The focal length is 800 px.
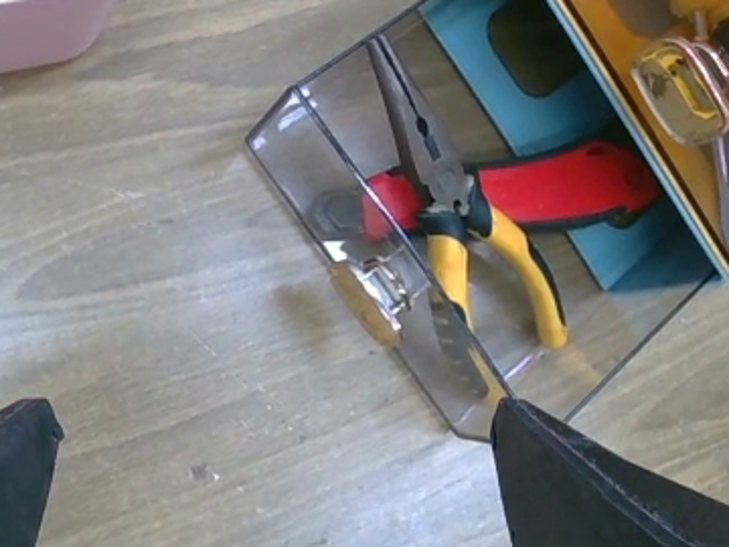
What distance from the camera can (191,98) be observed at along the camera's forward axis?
325 millimetres

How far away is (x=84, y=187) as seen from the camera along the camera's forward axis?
30.3 cm

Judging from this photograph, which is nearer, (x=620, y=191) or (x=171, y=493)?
(x=171, y=493)

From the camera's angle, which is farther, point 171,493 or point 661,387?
point 661,387

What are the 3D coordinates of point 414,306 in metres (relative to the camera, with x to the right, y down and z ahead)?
(0.018, 0.013, 0.300)

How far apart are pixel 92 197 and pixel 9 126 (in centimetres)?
4.0

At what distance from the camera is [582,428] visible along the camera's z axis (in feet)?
1.255

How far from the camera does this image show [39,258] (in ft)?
0.961

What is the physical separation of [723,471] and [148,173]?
0.321 metres

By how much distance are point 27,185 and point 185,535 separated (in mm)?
148

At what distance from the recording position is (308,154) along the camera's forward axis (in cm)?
30.4

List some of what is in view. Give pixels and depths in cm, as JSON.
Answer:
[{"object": "red-and-black cutter", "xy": [539, 189], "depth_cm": 35.4}]

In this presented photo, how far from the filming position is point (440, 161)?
30.9 cm

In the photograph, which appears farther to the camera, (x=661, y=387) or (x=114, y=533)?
(x=661, y=387)

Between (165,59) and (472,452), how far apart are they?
8.45 inches

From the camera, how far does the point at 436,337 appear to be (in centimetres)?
30.7

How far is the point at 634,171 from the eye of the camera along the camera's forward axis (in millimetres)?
377

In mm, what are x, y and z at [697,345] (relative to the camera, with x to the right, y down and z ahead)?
(170, 37, 417)
